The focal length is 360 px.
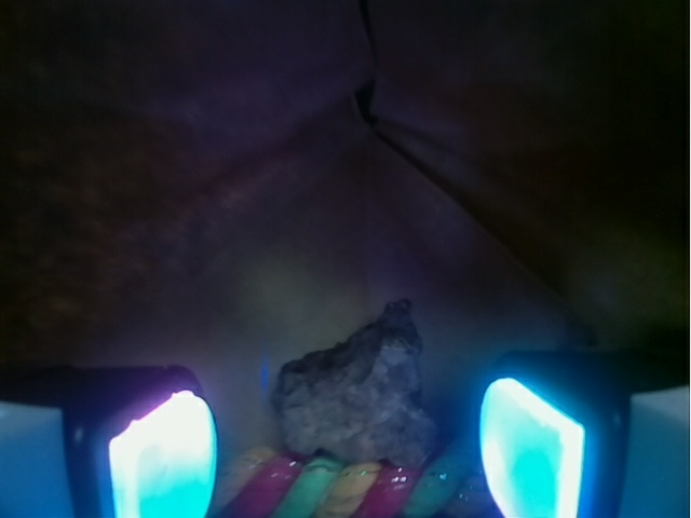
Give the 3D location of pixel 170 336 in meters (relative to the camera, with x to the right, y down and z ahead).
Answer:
(-0.048, 0.022, 0.107)

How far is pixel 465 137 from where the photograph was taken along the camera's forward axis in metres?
0.097

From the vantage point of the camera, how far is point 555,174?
90mm

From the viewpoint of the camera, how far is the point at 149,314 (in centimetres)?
10.9

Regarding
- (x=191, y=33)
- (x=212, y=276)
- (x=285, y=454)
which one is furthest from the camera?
(x=212, y=276)

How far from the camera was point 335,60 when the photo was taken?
8.5 cm

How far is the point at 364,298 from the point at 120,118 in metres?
0.079

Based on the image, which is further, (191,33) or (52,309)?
(52,309)

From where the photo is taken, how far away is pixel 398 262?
0.369 feet

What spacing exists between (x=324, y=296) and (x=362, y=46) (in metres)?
0.069

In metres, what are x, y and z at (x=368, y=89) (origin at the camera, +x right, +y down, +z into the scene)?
(0.011, -0.049, 0.098)

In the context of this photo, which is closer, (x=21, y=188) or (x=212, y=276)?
(x=21, y=188)

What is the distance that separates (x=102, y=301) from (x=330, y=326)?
0.227 ft

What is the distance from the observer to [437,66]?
83 mm

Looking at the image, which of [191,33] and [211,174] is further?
[211,174]

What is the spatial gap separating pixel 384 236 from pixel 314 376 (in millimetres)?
54

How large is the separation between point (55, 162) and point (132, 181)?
17 millimetres

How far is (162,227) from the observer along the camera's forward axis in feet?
0.342

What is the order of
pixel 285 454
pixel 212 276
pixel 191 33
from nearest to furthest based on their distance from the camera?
pixel 191 33 → pixel 285 454 → pixel 212 276

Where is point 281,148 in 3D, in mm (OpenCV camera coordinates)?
(-14, -35, 106)

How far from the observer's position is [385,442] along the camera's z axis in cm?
7.4

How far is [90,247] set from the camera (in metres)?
0.093

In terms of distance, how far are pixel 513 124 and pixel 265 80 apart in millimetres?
62
